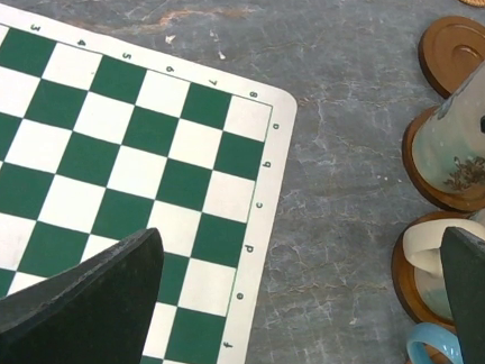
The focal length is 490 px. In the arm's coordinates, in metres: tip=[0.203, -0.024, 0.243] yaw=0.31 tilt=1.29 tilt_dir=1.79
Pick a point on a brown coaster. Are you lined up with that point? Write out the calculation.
Brown coaster: pixel (431, 193)
Spot straight below the gripper: (214, 323)
Offset right in the picture ≈ 0.186 m
Offset up in the picture ≈ 0.117 m
Picture right, in the arm's axes = (cos(yaw), sin(yaw)) = (cos(0.31), sin(0.31)) = (0.952, 0.305)
Picture up, in the arm's axes = (-sin(yaw), cos(yaw)) = (-0.305, 0.952)
Move = offset right × picture right + offset up × picture up = 0.186 × (0.952, 0.305) + 0.117 × (-0.305, 0.952) = (0.141, 0.168) m
Goal = tip + move = (0.203, -0.024) + (0.141, 0.168) = (0.344, 0.144) m
Distance to move = √(0.141² + 0.168²) = 0.219 m
Lined up (within 0.02 m)? 0.219 ≥ 0.02, so no
